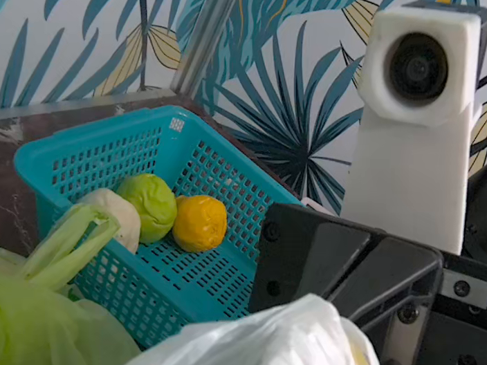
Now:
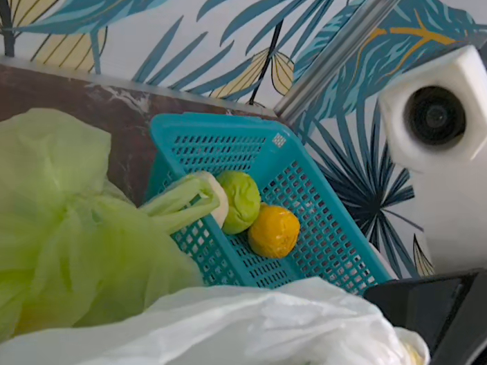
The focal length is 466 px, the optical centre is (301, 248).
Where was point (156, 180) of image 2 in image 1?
[43, 219]
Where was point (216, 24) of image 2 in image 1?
[71, 16]
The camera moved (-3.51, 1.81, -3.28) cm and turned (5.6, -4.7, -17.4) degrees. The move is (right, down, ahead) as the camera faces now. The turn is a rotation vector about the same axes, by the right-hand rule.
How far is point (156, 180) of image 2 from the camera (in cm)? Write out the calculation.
Same point in image 1: (43, 219)
Lens distortion: small
Corrected for the turn = (43, 219) rotated by (-5.6, 4.7, 17.4) degrees = (105, 198)
Disparity in x = 105 - 156 = -51 px
Pixels from centre = 105 - 301 = -196 px
Depth = (focal length × move right - pixels from centre × move ahead) / disparity = (466 × (-3.51) - (-196) × (-3.28)) / (-51) = (-1635.66 - 642.88) / (-51) = -2278.54 / (-51) = 44.7 cm
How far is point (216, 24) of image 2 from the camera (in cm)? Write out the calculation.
Same point in image 1: (71, 16)
Lens distortion: small, but non-square pixels can throw off triangulation
Depth ≈ 67.9 cm
